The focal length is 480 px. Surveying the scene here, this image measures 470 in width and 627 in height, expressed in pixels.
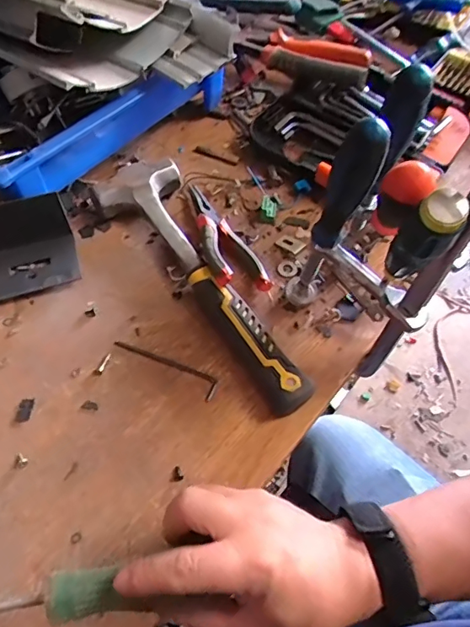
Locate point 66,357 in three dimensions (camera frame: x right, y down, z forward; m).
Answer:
(-0.146, 0.038, 0.418)

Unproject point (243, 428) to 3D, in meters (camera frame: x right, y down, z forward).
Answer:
(0.007, 0.094, 0.393)

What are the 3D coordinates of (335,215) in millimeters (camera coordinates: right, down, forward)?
(76, -74, 365)

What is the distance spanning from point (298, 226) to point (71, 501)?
336 millimetres

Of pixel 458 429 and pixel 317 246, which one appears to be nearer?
pixel 317 246

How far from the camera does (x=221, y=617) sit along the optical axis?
0.870ft

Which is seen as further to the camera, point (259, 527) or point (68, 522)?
point (68, 522)

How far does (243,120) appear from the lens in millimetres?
588

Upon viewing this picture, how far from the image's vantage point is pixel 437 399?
108.7 cm

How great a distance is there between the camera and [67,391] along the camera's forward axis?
1.310 feet

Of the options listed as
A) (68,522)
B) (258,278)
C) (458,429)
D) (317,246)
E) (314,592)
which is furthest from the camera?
(458,429)

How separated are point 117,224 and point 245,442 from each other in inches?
10.29

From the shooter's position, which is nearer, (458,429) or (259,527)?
(259,527)

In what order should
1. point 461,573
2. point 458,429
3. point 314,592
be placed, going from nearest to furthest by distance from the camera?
point 314,592, point 461,573, point 458,429

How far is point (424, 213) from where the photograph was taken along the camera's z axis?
0.848 feet

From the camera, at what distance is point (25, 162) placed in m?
0.425

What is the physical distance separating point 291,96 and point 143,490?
47.5 cm

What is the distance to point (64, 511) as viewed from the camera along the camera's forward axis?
35.2cm

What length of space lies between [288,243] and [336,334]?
11.2 centimetres

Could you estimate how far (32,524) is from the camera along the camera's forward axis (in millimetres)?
346

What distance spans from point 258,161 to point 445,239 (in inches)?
12.75

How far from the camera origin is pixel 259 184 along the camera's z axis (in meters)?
0.515

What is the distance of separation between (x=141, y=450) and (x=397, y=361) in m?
0.891
